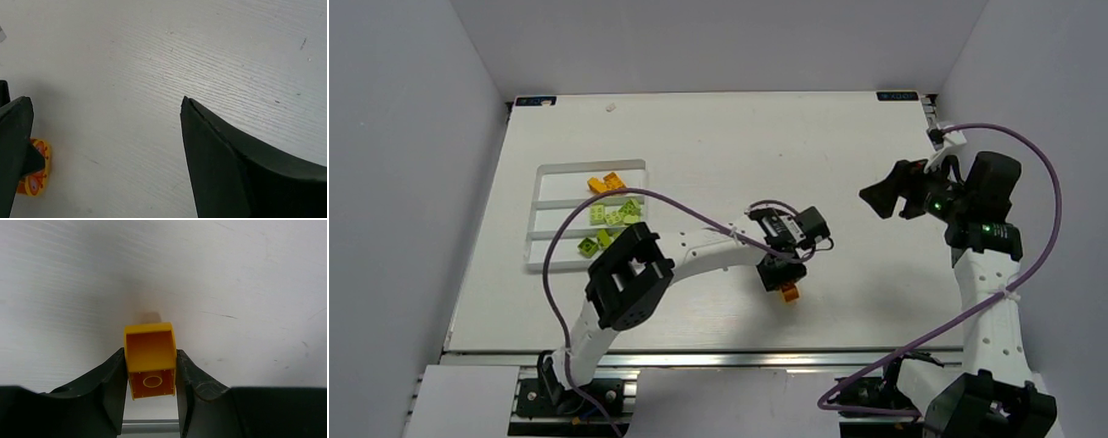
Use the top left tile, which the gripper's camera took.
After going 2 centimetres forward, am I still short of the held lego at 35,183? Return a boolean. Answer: True
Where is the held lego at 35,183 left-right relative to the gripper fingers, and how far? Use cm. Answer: 8.9 centimetres left.
